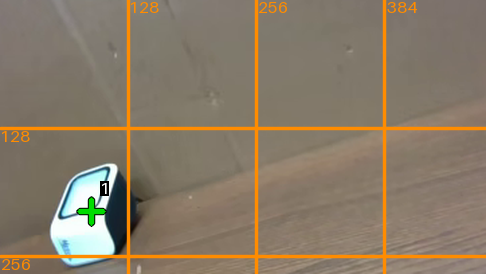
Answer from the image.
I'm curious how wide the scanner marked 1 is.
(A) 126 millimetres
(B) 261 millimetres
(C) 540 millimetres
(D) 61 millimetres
(A)
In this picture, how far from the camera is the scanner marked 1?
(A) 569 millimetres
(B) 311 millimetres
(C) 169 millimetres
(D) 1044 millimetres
(A)
